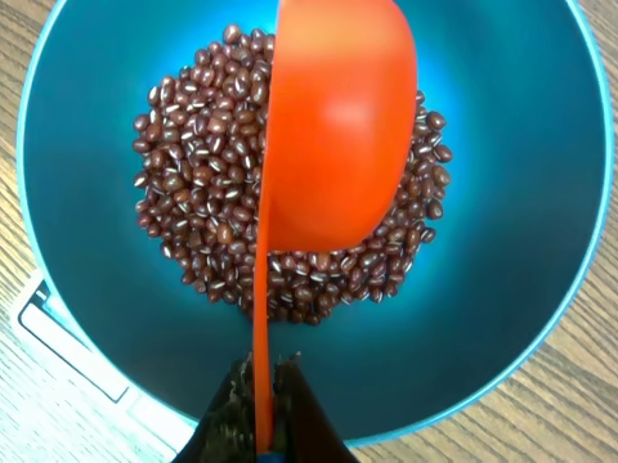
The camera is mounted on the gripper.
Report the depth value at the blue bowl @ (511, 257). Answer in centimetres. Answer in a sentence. The blue bowl @ (511, 257) has a depth from the camera of 14.5 cm.
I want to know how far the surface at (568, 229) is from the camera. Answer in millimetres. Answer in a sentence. Seen from the camera, the surface at (568, 229) lies at a depth of 127 mm.
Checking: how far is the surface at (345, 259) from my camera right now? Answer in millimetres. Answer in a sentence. Relative to the camera, the surface at (345, 259) sits at a depth of 171 mm.
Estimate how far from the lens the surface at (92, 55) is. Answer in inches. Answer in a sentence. Looking through the camera, the surface at (92, 55) is about 5.1 in away.
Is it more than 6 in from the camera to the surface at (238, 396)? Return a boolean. false
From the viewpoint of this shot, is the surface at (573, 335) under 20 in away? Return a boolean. true
